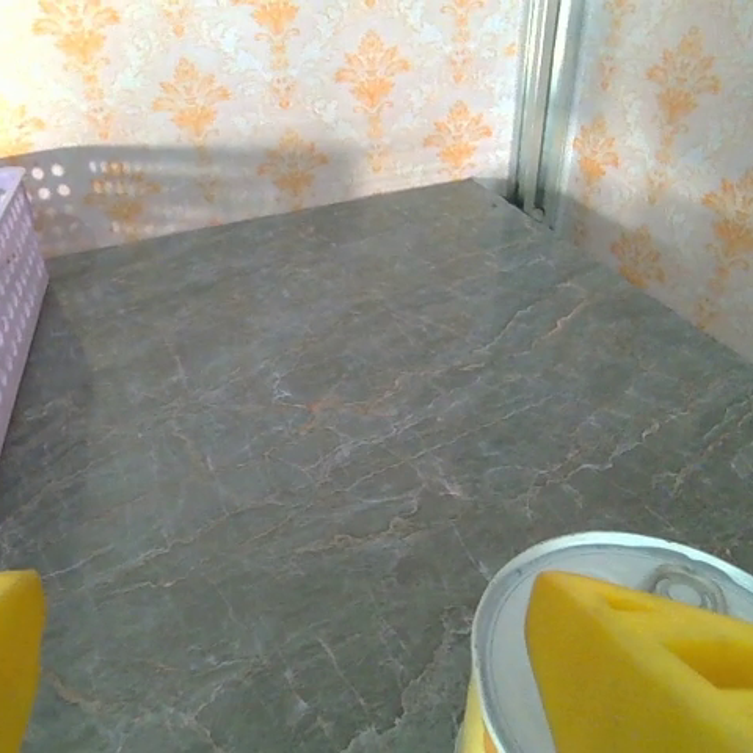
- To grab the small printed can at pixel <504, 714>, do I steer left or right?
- Right, judging by the image.
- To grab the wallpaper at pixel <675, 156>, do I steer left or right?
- Right, judging by the image.
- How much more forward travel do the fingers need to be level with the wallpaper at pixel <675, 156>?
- The wallpaper at pixel <675, 156> is 0.346 m ahead.
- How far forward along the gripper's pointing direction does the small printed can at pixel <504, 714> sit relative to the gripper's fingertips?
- Something like 0.009 m.
